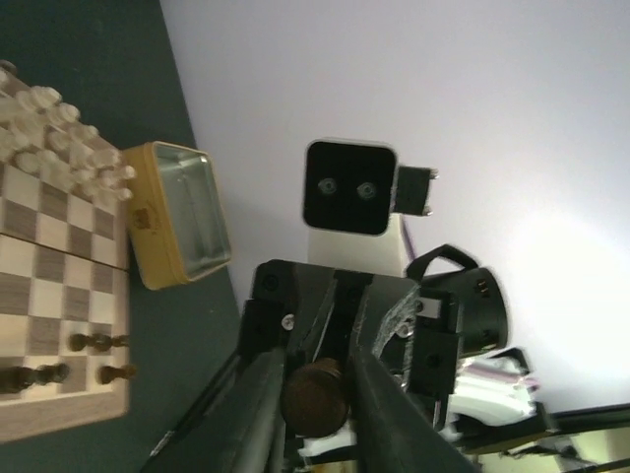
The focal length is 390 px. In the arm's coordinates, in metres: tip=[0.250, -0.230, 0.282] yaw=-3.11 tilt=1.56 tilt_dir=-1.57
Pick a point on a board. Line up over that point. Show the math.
Board: at (64, 280)
Where the gripper would land: (319, 373)
Offset right in the picture: about 0.045 m, ignoring height (the point only appears left of the landing spot because of the viewpoint)
Offset up in the picture: about 0.205 m
Picture right, in the arm's axes = (cos(yaw), sin(yaw)) = (cos(-3.11), sin(-3.11)) = (-1.000, -0.032)
Picture up, in the arm's axes = (-sin(yaw), cos(yaw)) = (0.032, -1.000)
Move = offset right * picture right + offset up * picture up = 0.045 * (-1.000, -0.032) + 0.205 * (0.032, -1.000) = (-0.038, -0.206) m
Goal = tip + move = (0.250, -0.230) + (-0.038, -0.206) = (0.212, -0.436) m
Distance to move = sqrt((-0.038)^2 + (-0.206)^2) = 0.209 m
Lined up already (within 0.02 m)? 0.209 >= 0.02, so no
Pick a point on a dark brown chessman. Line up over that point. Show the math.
Dark brown chessman: at (108, 373)
Where the gripper would land: (319, 373)
Offset right in the picture: about 0.135 m, ignoring height (the point only appears left of the landing spot because of the viewpoint)
Offset up in the picture: about 0.181 m
Picture right, in the arm's axes = (cos(yaw), sin(yaw)) = (cos(-3.11), sin(-3.11)) = (-1.000, -0.032)
Picture up, in the arm's axes = (-sin(yaw), cos(yaw)) = (0.032, -1.000)
Move = offset right * picture right + offset up * picture up = 0.135 * (-1.000, -0.032) + 0.181 * (0.032, -1.000) = (-0.129, -0.185) m
Goal = tip + move = (0.250, -0.230) + (-0.129, -0.185) = (0.121, -0.415) m
Distance to move = sqrt((-0.129)^2 + (-0.185)^2) = 0.226 m
Lined up already (within 0.02 m)? 0.226 >= 0.02, so no
